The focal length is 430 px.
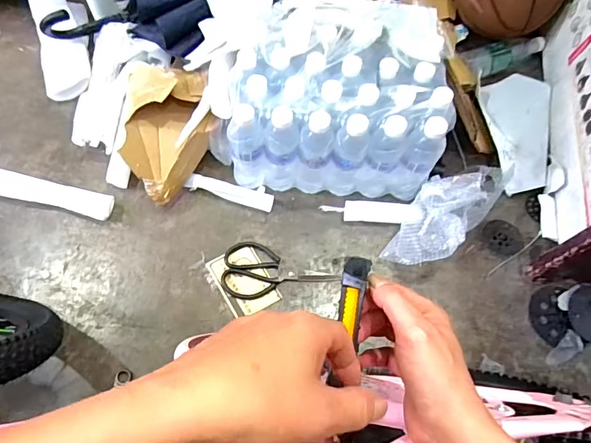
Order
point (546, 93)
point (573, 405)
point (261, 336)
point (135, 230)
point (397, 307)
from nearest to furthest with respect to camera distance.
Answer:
point (261, 336)
point (397, 307)
point (573, 405)
point (135, 230)
point (546, 93)

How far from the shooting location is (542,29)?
106.4 centimetres

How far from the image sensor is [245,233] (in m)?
0.853

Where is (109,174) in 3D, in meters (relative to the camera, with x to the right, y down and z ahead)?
(-0.374, -0.093, 0.862)

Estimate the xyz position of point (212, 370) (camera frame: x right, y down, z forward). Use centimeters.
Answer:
(-4.2, 7.4, 21.1)

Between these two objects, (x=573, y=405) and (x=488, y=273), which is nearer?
(x=573, y=405)

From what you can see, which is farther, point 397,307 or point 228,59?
point 228,59

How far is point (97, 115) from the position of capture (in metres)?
0.899

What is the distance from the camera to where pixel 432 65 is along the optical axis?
29.70 inches

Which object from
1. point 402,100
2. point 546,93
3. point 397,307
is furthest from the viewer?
point 546,93

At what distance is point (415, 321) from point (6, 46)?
1162 mm

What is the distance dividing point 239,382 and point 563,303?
2.552 ft

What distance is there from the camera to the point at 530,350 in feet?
2.544

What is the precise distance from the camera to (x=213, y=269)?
80.6 centimetres

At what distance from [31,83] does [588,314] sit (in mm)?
1233

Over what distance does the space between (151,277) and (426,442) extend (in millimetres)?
613

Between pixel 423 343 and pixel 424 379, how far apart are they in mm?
25

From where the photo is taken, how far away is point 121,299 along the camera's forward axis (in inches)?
30.62

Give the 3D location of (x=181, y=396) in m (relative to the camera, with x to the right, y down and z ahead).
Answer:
(-0.053, 0.081, 0.196)

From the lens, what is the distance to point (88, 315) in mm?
759

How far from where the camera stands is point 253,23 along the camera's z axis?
79.1cm

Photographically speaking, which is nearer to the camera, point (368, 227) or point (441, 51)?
point (441, 51)

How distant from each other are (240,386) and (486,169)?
0.763 meters
